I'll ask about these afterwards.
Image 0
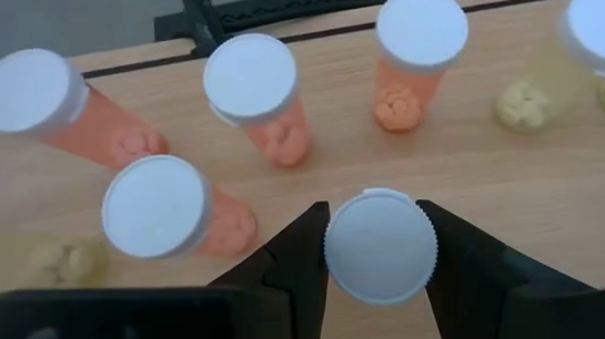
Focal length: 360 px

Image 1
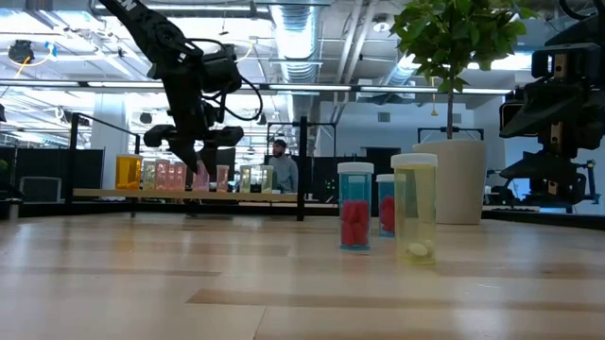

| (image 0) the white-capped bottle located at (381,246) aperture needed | 27 mm |
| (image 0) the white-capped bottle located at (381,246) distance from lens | 85 mm |
